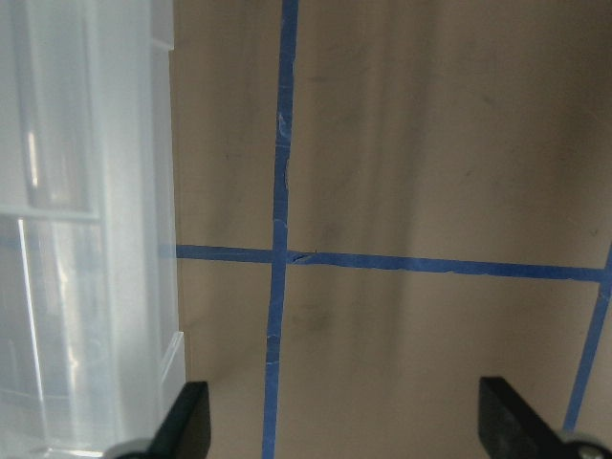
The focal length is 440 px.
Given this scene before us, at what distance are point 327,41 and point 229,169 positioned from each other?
102mm

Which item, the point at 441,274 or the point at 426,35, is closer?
the point at 426,35

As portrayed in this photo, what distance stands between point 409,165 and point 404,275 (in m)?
0.079

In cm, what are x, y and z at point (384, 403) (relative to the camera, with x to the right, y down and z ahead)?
(6.0, 13.5, 34.7)

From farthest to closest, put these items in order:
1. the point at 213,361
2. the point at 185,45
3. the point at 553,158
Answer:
the point at 213,361
the point at 553,158
the point at 185,45

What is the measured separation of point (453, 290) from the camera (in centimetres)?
32.2

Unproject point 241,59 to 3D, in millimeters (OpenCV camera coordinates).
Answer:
(-42, -106, 278)

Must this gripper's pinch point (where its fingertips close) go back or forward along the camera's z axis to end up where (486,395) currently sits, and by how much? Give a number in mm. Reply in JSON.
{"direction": "back", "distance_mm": 21}

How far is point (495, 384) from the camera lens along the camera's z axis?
0.136 m

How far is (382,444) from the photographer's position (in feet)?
1.171

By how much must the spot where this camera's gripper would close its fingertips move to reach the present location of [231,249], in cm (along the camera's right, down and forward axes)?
(-6.5, -4.4, 15.1)

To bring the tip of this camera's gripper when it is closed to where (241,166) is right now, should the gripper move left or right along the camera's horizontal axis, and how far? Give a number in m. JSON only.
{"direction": "left", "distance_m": 0.056}

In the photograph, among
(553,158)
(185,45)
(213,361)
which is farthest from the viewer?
(213,361)

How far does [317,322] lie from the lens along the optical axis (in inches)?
12.89

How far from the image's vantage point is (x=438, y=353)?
1.101 ft

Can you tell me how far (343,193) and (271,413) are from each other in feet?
0.598

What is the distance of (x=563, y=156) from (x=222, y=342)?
0.272m

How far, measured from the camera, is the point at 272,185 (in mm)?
300

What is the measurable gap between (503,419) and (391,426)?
0.249 metres

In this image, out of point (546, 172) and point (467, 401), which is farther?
point (467, 401)

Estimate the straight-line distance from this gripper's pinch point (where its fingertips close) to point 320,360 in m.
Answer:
0.181

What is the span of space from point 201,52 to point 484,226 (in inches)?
8.66

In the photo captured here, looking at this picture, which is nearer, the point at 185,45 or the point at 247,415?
the point at 185,45

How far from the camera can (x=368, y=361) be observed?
33.7 centimetres

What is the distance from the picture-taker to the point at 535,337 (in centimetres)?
33.3

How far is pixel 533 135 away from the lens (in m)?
0.293

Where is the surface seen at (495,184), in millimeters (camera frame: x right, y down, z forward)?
(127, -31, 301)
